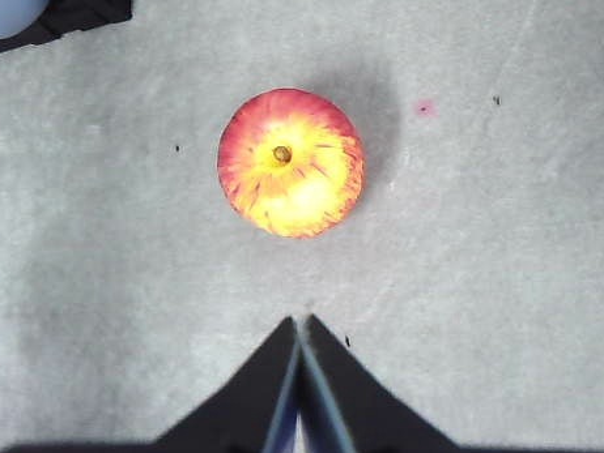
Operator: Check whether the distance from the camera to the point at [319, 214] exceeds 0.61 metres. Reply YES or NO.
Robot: NO
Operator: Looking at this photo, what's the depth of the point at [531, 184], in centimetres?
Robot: 29.2 centimetres
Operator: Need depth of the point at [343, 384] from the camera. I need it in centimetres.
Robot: 9.7 centimetres
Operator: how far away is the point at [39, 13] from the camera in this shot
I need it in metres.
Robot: 0.380 metres
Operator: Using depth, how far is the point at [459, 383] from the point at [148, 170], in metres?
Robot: 0.233 metres
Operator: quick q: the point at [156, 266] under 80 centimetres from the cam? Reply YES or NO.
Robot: YES
